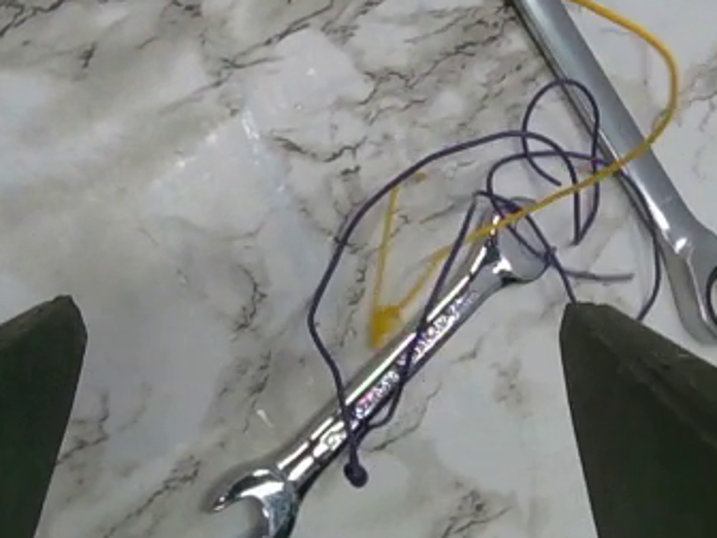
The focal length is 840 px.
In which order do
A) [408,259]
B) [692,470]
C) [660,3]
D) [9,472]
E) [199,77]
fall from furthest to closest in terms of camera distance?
[660,3] > [408,259] > [199,77] > [9,472] > [692,470]

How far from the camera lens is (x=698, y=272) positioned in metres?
0.314

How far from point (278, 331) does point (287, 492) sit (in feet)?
0.149

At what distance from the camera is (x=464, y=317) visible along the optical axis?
0.275m

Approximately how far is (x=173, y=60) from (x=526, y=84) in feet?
0.421

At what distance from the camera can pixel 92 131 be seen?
22.8cm

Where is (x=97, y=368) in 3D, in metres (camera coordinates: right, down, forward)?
(-0.069, 0.026, 0.223)

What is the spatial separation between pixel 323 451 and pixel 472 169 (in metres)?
0.106

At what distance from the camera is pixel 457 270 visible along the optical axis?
0.908ft

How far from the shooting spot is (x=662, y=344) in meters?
0.122

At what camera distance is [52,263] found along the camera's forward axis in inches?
8.69

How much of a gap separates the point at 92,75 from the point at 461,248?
5.04 inches

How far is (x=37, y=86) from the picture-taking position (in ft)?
0.729

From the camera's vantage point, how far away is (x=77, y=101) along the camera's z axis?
0.227 meters

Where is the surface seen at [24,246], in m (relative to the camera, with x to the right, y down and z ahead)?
(-0.087, -0.006, 0.218)

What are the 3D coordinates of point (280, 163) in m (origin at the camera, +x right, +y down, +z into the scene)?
(-0.024, -0.032, 0.253)

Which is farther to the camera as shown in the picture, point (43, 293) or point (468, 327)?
point (468, 327)

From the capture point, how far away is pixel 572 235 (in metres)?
0.301

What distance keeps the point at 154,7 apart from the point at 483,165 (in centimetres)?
12.0

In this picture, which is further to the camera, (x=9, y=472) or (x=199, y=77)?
(x=199, y=77)

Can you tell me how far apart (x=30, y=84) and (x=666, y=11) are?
25.0cm

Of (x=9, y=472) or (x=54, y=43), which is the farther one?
(x=54, y=43)

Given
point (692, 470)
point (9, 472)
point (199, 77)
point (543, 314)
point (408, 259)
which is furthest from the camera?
point (543, 314)
